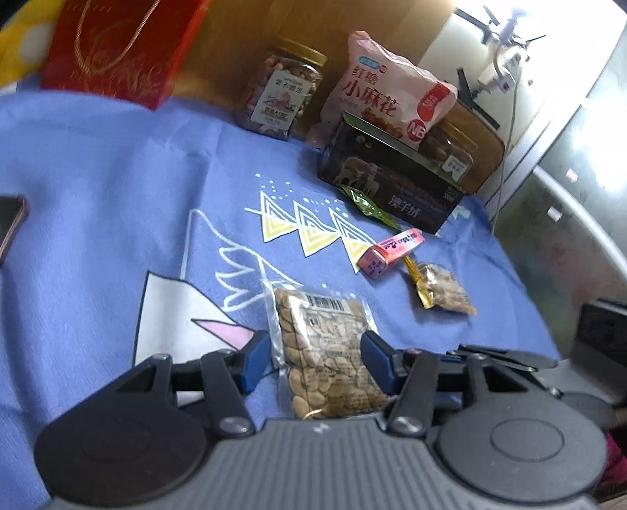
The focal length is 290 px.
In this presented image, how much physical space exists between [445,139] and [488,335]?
0.392 metres

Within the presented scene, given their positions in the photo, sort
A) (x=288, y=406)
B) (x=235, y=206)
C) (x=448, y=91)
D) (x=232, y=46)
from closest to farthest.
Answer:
(x=288, y=406)
(x=235, y=206)
(x=232, y=46)
(x=448, y=91)

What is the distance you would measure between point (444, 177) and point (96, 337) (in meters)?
0.425

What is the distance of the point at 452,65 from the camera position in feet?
1.505

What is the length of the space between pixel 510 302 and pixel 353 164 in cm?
34.1

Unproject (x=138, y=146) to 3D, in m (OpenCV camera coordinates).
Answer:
(-0.169, -0.114, 0.217)

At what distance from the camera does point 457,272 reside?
0.361 m

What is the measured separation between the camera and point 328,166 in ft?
1.192

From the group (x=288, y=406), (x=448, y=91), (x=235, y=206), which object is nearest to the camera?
(x=288, y=406)

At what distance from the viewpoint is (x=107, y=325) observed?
0.384 ft

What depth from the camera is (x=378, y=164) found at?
35.8 cm

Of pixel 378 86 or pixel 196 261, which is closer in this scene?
pixel 196 261

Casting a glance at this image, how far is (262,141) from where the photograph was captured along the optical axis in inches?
14.93

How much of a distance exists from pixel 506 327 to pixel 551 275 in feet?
1.237

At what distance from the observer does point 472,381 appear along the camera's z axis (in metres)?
0.071

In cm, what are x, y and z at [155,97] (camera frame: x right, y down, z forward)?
(-21.7, -22.7, 29.1)

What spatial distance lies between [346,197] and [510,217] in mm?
575

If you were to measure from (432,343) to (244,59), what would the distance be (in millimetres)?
490

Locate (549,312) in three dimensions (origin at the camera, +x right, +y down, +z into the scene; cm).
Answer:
(56.1, 10.5, 55.0)

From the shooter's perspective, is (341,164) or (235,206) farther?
(341,164)

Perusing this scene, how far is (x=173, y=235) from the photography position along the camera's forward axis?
17.6 cm

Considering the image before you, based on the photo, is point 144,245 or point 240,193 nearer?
point 144,245

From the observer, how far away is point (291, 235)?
0.248 m
